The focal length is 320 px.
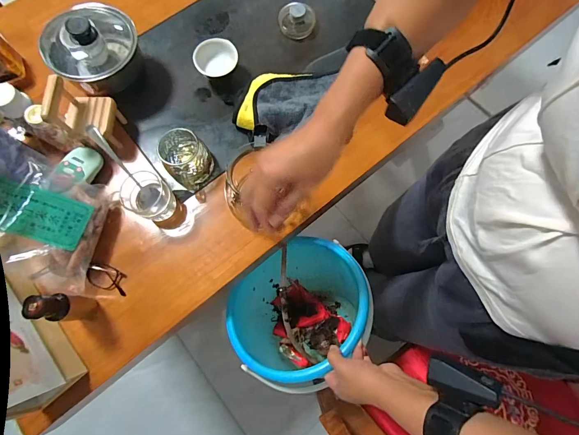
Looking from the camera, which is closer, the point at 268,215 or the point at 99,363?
the point at 268,215

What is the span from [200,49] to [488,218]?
56.8cm

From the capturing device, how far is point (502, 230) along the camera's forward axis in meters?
0.313

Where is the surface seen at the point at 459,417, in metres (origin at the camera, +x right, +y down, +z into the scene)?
(0.174, 0.205, 0.328)

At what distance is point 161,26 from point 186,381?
1.062 m

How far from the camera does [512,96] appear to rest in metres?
0.906

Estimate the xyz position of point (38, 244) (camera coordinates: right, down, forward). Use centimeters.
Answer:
(-37.9, 4.1, 48.5)

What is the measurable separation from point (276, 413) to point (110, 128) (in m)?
1.013

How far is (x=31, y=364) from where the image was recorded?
43.7 centimetres

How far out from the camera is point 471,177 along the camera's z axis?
384 millimetres

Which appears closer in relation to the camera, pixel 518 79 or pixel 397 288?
pixel 397 288

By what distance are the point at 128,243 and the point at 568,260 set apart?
23.02 inches

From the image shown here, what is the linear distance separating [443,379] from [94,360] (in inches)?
19.62

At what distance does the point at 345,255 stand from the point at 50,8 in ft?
2.649

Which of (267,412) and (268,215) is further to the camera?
(267,412)

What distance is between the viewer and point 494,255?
0.320 metres

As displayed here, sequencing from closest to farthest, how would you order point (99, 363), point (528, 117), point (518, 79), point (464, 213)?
1. point (528, 117)
2. point (464, 213)
3. point (99, 363)
4. point (518, 79)

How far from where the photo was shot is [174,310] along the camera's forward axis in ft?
1.724

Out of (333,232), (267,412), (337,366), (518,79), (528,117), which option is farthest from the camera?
(333,232)

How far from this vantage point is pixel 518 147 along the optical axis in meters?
0.310

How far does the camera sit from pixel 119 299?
0.532m

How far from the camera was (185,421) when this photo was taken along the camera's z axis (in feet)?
3.482

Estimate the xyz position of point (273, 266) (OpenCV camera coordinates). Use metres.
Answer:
(-0.034, 0.105, 0.691)
